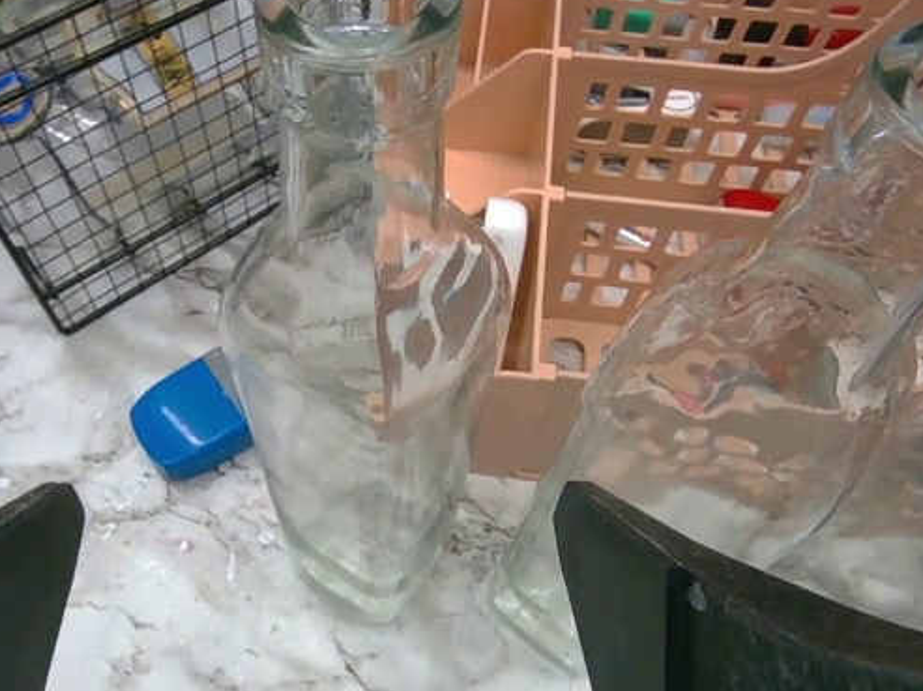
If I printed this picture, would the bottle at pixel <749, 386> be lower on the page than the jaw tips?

no

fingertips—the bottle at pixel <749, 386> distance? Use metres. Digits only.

0.082

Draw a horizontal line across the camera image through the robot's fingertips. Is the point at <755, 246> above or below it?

above

